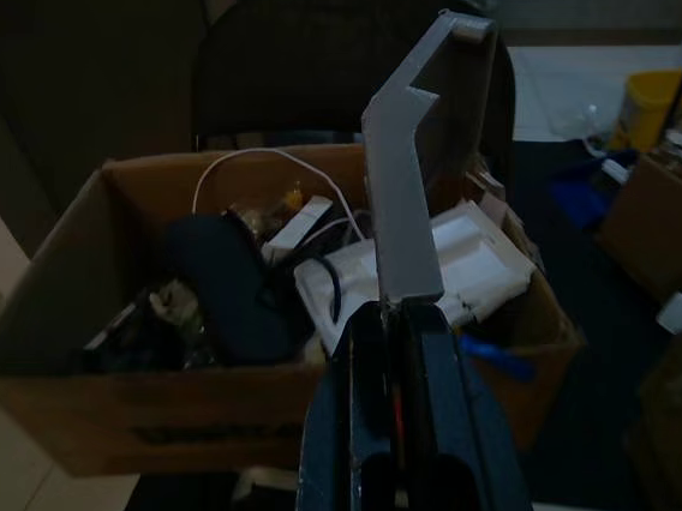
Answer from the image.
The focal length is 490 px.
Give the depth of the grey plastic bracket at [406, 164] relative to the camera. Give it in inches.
Roughly 4.5 in from the viewpoint.
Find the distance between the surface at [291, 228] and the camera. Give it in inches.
20.9 in or so.
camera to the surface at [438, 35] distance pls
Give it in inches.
Close to 5.8 in.
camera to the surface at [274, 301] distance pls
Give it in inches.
17.1 in, roughly.
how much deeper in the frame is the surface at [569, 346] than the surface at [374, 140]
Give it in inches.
Something like 8.6 in.
